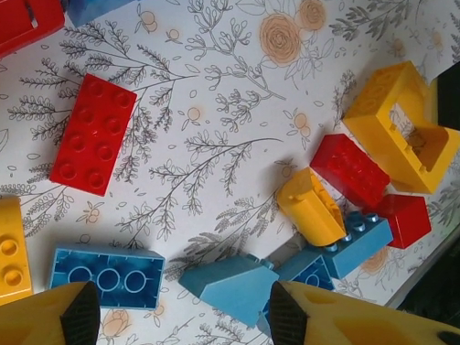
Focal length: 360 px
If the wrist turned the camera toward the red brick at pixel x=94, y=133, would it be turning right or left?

Left

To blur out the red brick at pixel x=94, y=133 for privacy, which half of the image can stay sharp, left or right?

Right

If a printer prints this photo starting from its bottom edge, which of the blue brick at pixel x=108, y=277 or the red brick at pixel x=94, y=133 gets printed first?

The blue brick

